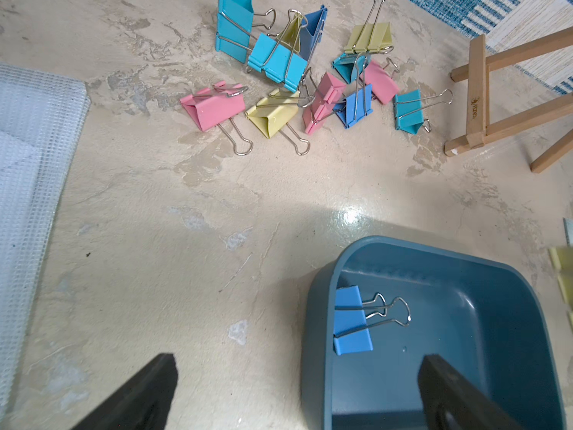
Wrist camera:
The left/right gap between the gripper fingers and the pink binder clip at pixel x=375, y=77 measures 9.4cm right.
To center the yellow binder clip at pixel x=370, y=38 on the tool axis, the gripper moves 8.5cm right and 13.2cm up.
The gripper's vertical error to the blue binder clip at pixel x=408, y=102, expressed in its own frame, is 6.5cm up.
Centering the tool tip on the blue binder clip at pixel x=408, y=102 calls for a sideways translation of 14.4cm right.
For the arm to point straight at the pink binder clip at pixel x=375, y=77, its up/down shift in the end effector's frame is 9.3cm up.
